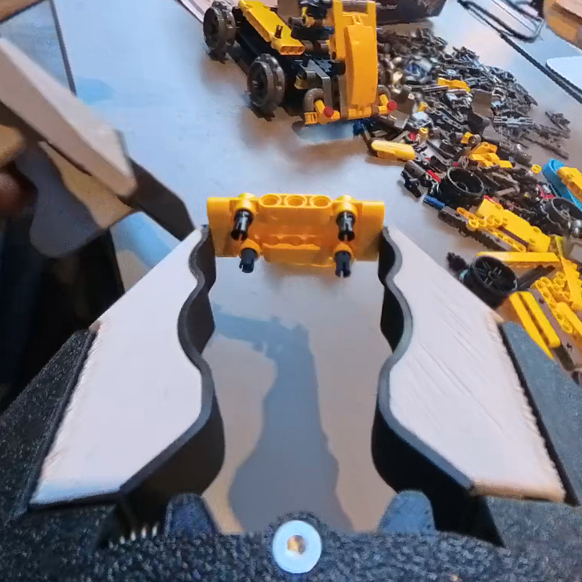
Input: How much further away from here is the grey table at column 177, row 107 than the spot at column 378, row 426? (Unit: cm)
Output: 22.7 cm
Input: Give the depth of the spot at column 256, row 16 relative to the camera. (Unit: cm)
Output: 33.5 cm
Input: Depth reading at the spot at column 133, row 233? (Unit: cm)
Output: 22.8 cm
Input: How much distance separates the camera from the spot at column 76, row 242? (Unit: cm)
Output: 19.3 cm
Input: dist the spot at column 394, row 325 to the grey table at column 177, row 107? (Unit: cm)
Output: 26.5 cm
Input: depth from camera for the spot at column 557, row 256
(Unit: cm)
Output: 30.2 cm
